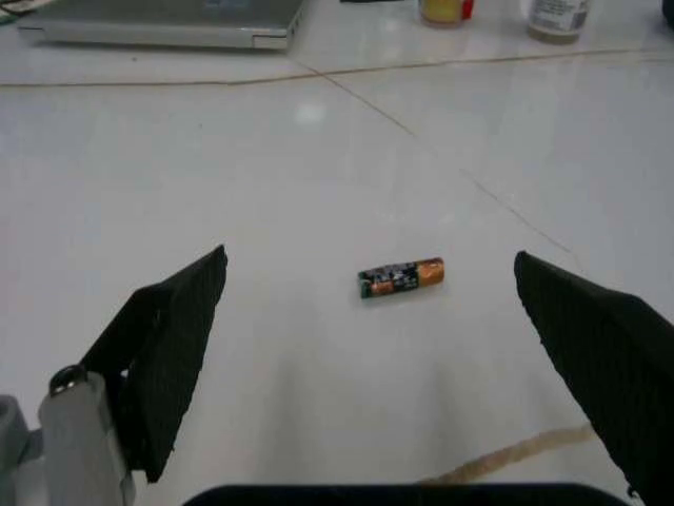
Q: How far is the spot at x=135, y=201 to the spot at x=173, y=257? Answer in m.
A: 0.06
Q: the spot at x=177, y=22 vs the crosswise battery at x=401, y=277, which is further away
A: spot at x=177, y=22
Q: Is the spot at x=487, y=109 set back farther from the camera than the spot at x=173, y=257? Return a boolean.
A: True
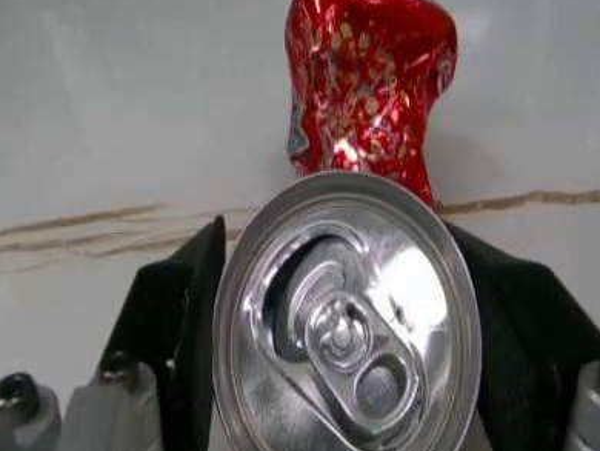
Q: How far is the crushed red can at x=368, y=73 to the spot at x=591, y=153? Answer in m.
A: 0.08
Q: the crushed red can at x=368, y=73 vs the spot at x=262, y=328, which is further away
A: crushed red can at x=368, y=73
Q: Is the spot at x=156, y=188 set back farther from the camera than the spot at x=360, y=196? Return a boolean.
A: True
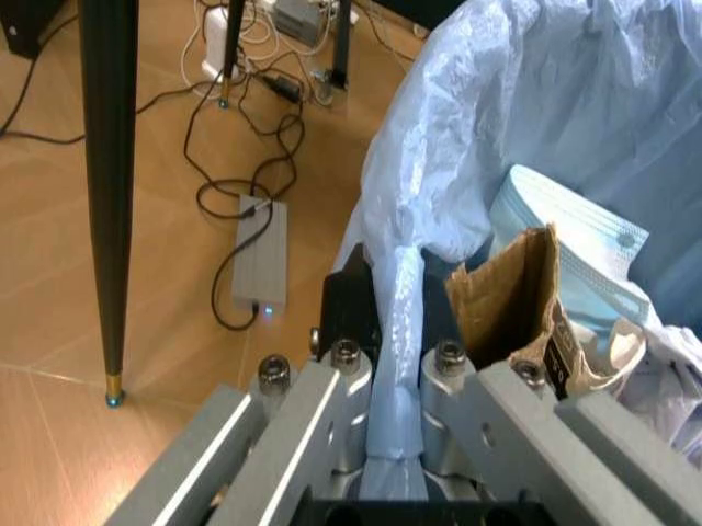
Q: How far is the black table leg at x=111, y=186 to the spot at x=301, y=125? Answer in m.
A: 0.88
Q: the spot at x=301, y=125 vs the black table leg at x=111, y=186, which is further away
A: spot at x=301, y=125
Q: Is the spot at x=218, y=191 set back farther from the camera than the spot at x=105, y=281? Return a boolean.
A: True
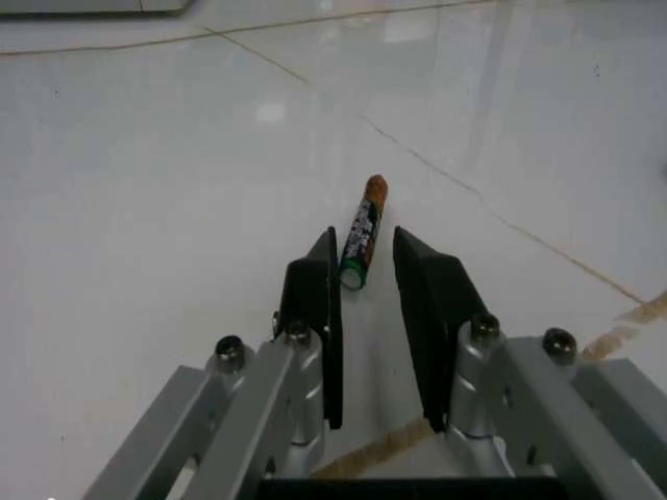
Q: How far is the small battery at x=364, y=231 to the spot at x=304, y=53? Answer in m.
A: 0.15
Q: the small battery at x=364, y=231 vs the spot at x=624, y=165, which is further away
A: spot at x=624, y=165
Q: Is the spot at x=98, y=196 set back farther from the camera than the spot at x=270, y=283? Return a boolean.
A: True
